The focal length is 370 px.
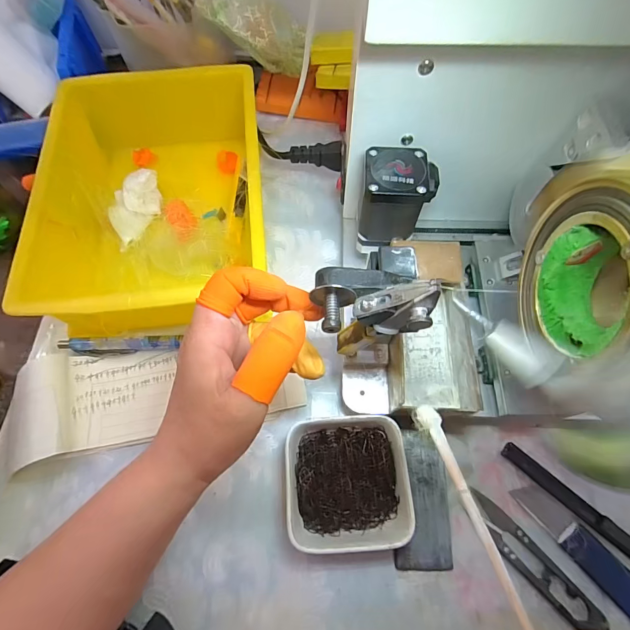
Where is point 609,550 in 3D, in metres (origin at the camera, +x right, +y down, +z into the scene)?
(0.195, 0.155, 0.244)

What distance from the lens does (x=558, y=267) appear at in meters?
0.184

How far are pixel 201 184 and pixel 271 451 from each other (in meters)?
0.268

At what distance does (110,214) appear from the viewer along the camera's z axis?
33.6 centimetres

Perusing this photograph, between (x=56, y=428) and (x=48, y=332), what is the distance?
0.097 meters

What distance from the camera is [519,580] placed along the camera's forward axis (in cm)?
24.3

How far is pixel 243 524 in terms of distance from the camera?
0.853ft

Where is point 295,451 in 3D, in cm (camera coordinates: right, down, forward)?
(-1.4, 9.8, 26.5)

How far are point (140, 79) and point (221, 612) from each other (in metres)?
0.439

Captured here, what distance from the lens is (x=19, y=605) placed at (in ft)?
0.568

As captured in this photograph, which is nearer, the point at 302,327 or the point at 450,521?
the point at 302,327

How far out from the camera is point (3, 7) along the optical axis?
0.357 metres

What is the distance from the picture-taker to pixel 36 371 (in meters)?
0.275

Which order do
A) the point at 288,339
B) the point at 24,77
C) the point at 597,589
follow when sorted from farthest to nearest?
the point at 24,77, the point at 597,589, the point at 288,339

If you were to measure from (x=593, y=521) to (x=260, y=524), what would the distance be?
0.747 ft

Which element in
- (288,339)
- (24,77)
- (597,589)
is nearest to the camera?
(288,339)

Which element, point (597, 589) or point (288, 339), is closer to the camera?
point (288, 339)

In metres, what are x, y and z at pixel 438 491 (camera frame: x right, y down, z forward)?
(0.088, 0.126, 0.264)

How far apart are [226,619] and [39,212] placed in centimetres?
31.5

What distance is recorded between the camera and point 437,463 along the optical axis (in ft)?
0.886

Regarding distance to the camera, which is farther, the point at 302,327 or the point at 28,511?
the point at 28,511

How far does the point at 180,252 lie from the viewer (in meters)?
0.298

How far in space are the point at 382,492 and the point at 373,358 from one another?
92 millimetres
